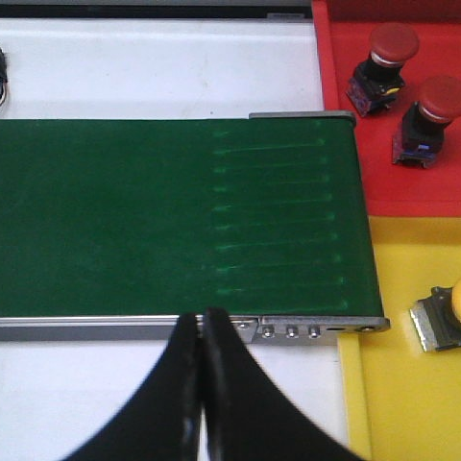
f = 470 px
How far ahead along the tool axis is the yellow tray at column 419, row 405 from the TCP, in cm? 16.8 cm
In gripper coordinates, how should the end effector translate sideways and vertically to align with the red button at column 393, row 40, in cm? 14.6 cm right, then 7.1 cm up
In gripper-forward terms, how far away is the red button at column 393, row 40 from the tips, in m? 0.301 m
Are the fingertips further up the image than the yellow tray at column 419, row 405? yes
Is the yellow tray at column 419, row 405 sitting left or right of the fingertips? right
